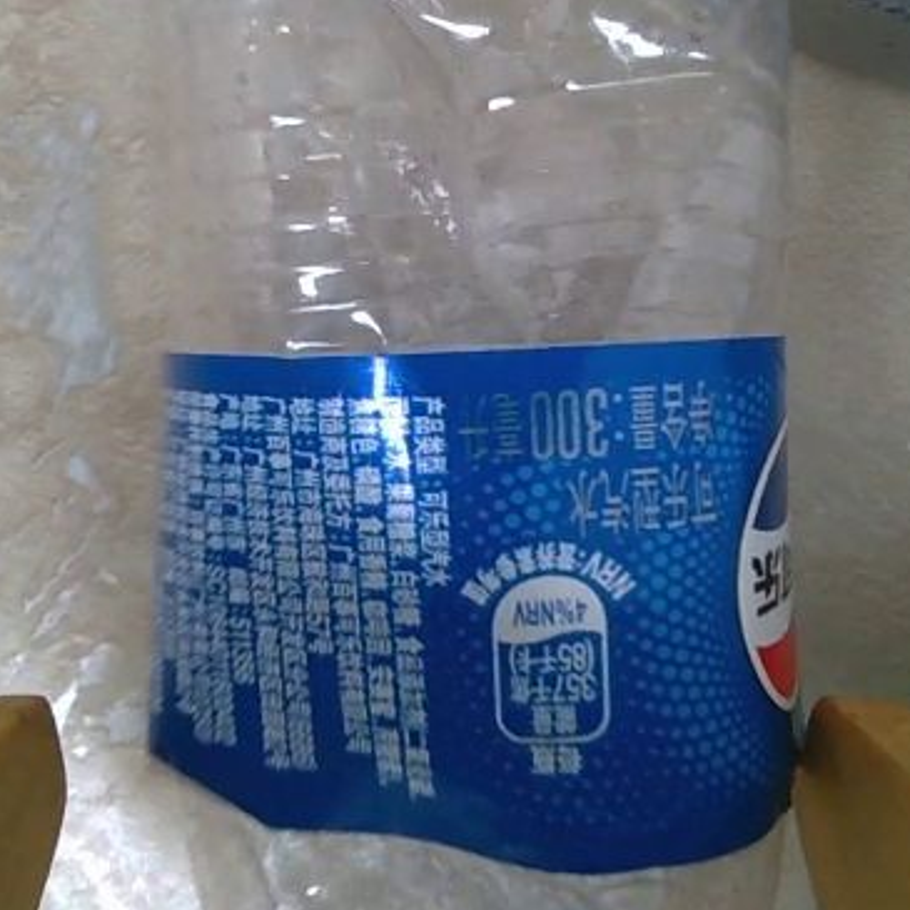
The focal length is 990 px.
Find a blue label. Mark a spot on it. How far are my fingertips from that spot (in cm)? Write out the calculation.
Where the fingertips would meet: at (430, 742), depth ≈ 9.4 cm
Blue label: at (474, 607), depth ≈ 7.8 cm
Forward = object depth - fingertip depth = 7.8 - 9.4 = -1.6 cm
Right of the fingertips ≈ 0.3 cm
Down from the fingertips ≈ -1.6 cm
Straight-line distance = sqrt(forward^2 + right^2 + down^2) = sqrt((-1.6)^2 + 0.3^2 + (-1.6)^2) = 2.3 cm
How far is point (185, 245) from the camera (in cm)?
12.4
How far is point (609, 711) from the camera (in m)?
0.078
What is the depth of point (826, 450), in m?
0.120
